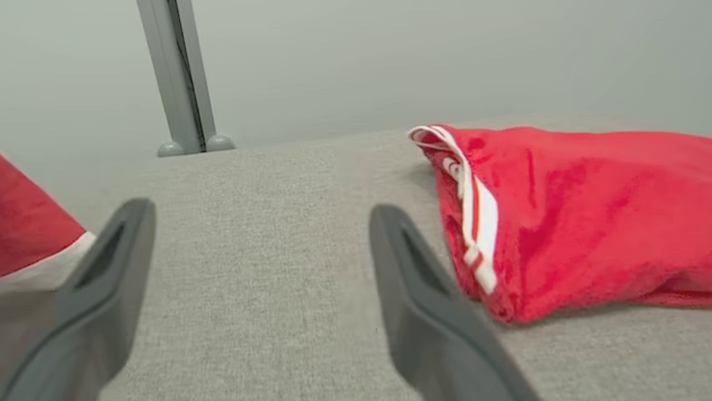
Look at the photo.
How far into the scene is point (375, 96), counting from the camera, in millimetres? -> 723
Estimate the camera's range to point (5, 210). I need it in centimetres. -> 22.9
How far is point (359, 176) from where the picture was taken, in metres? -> 0.387
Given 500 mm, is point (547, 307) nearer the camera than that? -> yes
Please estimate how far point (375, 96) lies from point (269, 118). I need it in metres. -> 0.142
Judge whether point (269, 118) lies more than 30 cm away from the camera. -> yes
